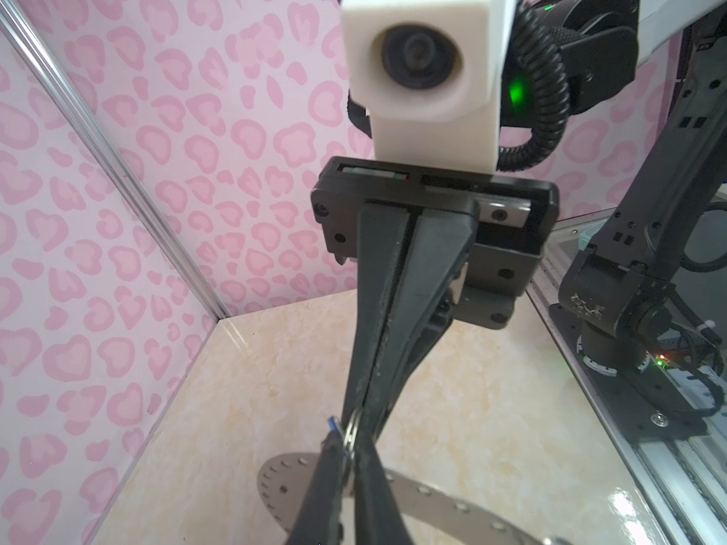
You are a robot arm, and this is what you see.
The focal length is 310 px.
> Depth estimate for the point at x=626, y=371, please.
15.1 in.
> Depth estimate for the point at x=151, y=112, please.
22.5 in.
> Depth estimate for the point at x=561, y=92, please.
4.4 in.
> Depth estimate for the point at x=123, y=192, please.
24.6 in.
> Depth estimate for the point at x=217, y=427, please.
20.5 in.
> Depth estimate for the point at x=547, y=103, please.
4.5 in.
